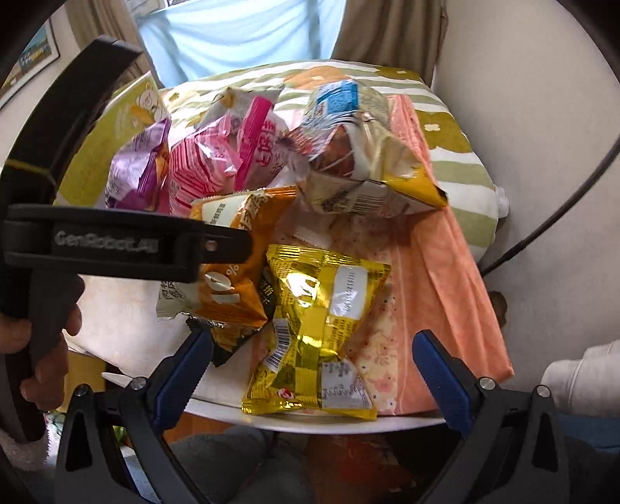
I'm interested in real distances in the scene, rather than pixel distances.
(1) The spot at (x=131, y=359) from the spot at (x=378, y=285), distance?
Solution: 217 millimetres.
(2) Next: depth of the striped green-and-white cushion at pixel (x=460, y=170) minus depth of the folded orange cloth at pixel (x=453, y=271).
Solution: 306 millimetres.
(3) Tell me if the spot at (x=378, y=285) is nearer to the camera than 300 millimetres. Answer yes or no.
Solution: Yes.
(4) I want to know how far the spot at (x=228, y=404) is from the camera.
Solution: 140 millimetres.
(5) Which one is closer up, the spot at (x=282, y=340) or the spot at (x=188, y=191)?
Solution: The spot at (x=282, y=340).
